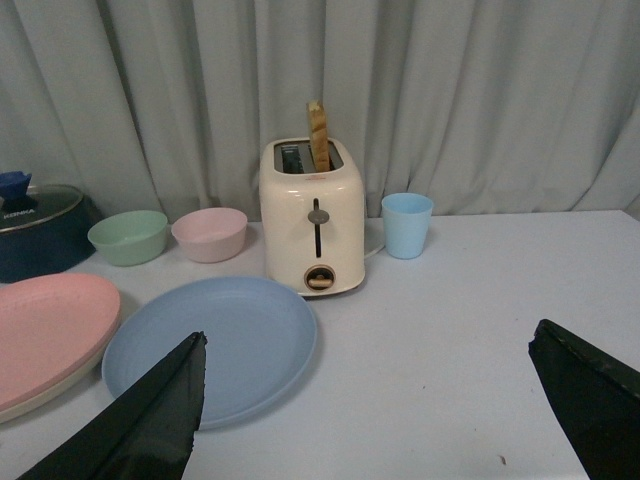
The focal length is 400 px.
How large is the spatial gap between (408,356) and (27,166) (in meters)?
0.668

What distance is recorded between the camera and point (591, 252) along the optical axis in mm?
627

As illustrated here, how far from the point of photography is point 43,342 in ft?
1.535

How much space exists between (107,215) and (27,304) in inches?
8.82

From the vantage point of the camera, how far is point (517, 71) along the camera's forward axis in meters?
0.584

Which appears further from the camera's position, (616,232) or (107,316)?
(616,232)

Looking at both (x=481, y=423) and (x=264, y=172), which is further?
(x=264, y=172)

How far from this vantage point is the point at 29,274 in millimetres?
588

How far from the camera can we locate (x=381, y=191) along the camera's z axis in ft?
2.291

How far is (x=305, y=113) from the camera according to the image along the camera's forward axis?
61.7cm

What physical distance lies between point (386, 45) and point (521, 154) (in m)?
0.292

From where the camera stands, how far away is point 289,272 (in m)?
0.505

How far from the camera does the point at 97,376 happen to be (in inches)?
16.76

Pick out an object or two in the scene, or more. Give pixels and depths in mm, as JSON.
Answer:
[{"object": "blue plate", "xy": [215, 345], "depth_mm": 462}]

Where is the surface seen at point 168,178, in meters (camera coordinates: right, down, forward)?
(-0.259, -0.114, 0.679)

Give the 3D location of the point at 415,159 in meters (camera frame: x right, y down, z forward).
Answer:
(0.159, -0.143, 0.666)

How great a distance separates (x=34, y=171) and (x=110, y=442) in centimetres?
75.7

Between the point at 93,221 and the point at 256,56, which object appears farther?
the point at 93,221
